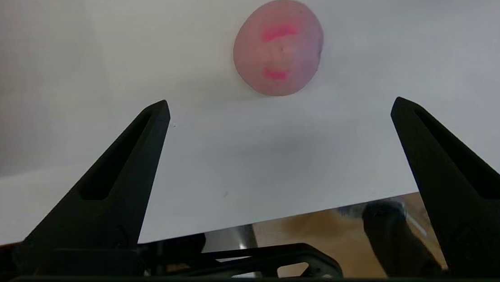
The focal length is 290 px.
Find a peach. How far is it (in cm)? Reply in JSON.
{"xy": [278, 48], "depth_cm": 19.2}
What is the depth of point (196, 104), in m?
0.239
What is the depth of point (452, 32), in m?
0.244
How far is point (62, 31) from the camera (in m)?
0.216
